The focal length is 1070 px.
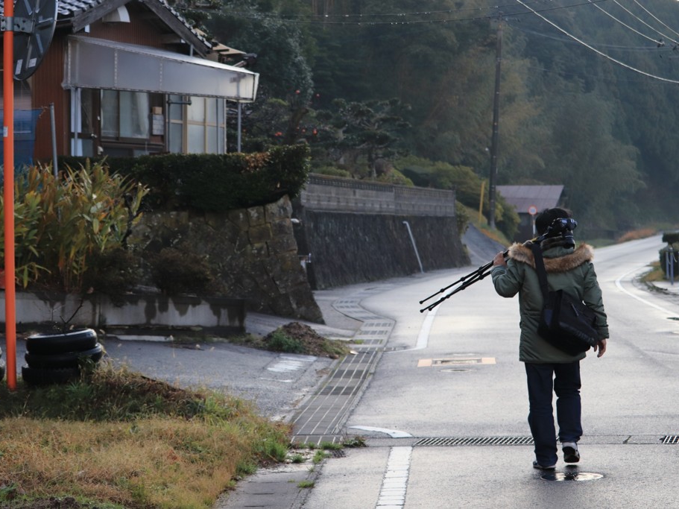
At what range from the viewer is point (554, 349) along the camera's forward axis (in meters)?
7.21

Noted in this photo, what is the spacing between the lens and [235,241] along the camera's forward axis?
20.5 meters

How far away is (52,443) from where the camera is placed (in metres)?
7.22

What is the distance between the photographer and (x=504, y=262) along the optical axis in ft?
24.4

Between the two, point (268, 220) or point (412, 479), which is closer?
point (412, 479)

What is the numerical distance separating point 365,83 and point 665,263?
37.3 metres

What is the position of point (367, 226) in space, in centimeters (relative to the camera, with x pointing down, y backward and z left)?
(-106, -4113, -106)

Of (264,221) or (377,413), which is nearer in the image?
(377,413)

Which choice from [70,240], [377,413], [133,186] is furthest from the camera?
[133,186]

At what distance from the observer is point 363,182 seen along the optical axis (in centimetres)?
4144

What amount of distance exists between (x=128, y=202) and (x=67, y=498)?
13851mm

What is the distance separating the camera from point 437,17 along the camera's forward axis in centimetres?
7616

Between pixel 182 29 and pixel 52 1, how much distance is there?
1697 cm

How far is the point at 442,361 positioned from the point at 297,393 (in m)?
3.13

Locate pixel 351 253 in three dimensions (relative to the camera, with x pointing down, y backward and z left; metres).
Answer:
(-0.05, -38.22, -0.43)

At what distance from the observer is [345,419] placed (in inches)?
389

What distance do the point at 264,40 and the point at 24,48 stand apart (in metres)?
45.1

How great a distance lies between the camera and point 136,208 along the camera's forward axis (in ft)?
52.5

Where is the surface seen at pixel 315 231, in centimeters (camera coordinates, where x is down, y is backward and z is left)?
(-75, -3453, 77)

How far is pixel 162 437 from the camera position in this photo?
7.68 metres

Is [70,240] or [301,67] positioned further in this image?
[301,67]

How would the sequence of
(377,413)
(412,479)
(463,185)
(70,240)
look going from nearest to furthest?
(412,479)
(377,413)
(70,240)
(463,185)

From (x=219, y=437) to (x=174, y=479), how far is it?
1.23 m
